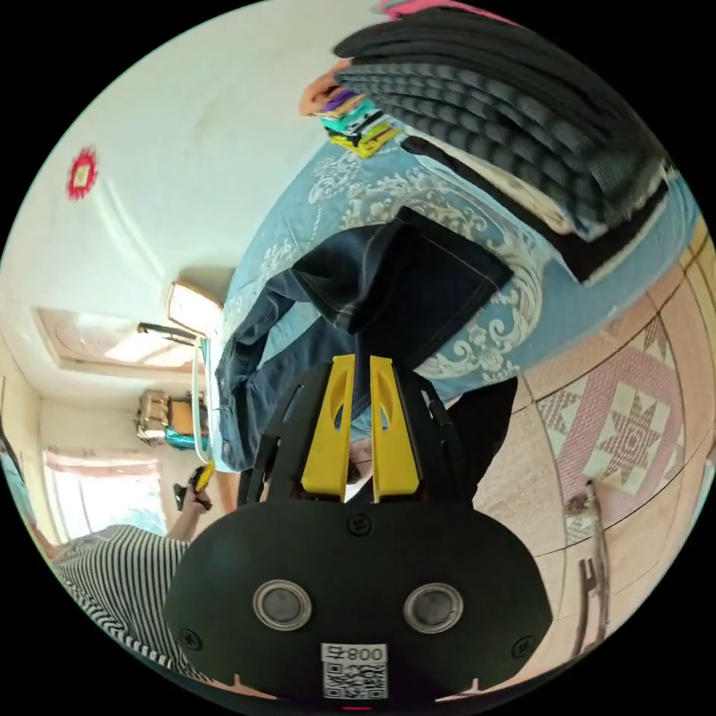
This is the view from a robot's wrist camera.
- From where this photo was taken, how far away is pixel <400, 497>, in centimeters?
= 5.9
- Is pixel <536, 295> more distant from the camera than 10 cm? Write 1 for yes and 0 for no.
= 1
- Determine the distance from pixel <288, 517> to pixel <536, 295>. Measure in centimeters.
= 28.5
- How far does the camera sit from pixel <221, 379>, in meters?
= 0.867
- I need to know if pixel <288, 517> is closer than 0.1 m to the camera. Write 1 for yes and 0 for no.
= 1
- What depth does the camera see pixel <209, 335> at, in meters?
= 1.174
